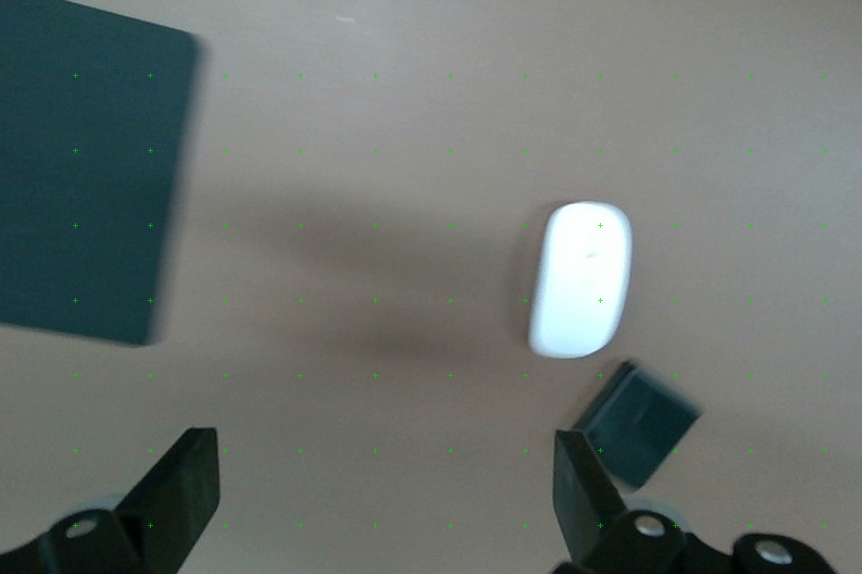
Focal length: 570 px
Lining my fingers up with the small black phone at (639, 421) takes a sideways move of 17.9 cm right.
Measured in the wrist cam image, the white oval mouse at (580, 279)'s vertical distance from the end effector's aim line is 0.5 cm up.
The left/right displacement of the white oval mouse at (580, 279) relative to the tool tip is 12.1 cm right.
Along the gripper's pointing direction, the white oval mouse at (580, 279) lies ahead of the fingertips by 23.7 cm.
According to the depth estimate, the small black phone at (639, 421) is 44.2 cm from the camera.
